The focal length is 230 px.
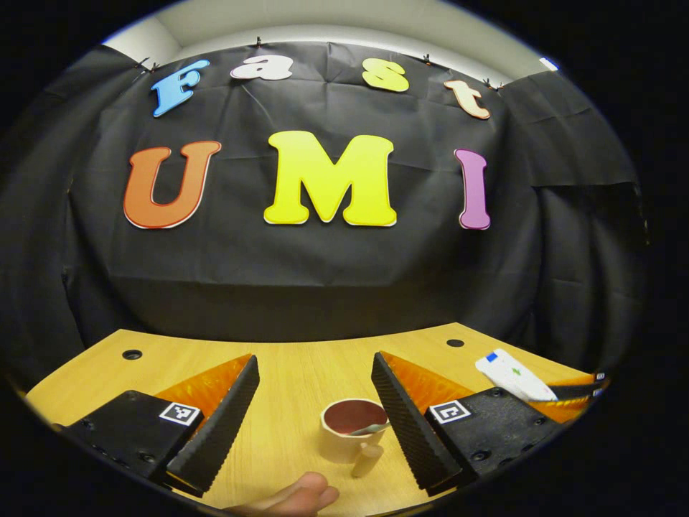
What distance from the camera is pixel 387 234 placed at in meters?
0.587

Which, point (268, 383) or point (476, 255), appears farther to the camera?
point (476, 255)

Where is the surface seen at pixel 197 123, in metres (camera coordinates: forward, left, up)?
(0.466, 0.419, 0.470)

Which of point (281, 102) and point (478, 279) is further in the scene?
point (478, 279)

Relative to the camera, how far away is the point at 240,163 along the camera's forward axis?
0.510 m

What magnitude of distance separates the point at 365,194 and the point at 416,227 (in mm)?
170

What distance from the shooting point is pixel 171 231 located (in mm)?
450

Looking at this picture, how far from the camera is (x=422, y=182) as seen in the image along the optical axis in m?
0.609

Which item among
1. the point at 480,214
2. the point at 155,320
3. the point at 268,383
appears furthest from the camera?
the point at 480,214

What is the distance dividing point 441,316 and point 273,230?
572 mm

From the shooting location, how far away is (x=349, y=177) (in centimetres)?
56.3

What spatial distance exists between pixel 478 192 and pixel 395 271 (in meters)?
0.422

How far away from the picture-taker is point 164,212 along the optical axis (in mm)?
444

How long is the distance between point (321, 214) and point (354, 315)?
1.003 feet

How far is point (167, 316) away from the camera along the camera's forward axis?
1.474ft

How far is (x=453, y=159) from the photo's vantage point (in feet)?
2.058

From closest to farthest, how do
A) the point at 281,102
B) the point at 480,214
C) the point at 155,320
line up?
the point at 155,320 < the point at 281,102 < the point at 480,214

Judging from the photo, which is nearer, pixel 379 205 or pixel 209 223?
pixel 209 223

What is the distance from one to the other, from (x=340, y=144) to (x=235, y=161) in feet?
0.939

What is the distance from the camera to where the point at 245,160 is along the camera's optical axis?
51.4cm

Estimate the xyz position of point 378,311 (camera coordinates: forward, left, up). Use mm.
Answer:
(601, -94, -160)

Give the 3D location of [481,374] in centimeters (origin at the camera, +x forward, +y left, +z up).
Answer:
(37.0, -30.6, -27.5)

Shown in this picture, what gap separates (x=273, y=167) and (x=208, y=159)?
0.190 metres
